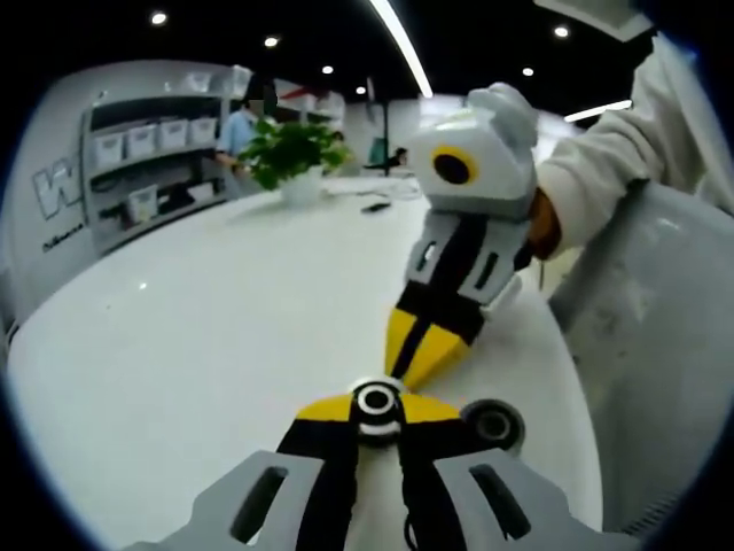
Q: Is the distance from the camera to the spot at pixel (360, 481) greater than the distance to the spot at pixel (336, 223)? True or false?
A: False
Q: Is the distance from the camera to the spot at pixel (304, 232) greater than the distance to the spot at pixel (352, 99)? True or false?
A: False
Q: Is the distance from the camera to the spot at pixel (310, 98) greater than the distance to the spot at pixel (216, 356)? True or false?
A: True
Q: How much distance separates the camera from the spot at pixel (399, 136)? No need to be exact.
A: Estimated at 4.04 m.
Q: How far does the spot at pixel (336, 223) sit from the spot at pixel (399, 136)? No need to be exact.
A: That's roughly 4.44 m.
